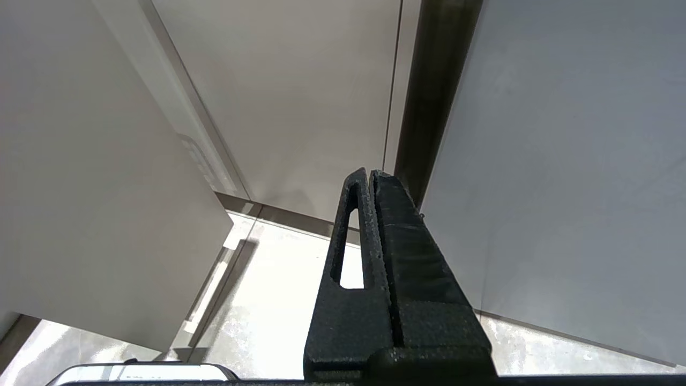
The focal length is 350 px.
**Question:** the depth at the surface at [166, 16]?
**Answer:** Estimated at 0.443 metres.

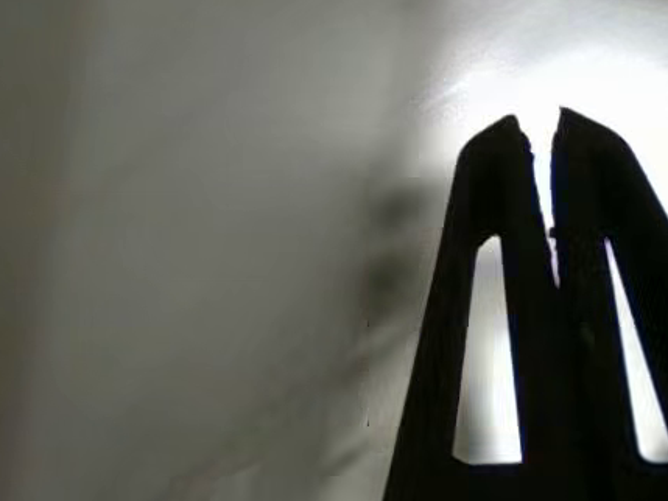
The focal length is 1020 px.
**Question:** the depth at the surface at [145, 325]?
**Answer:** Estimated at 0.388 metres.

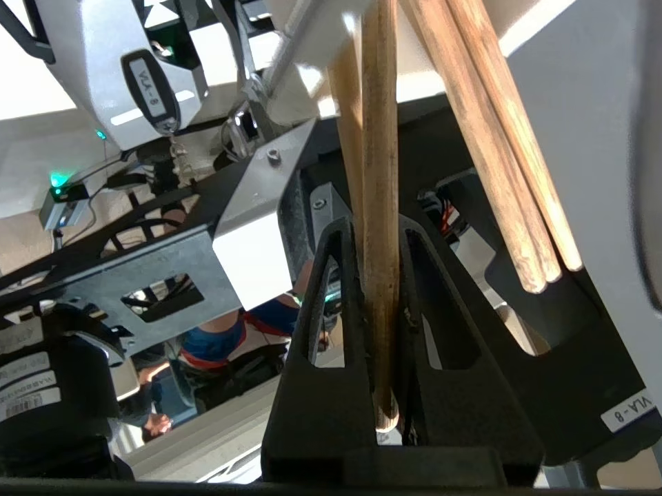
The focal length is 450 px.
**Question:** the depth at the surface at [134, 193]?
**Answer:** Estimated at 1.449 metres.

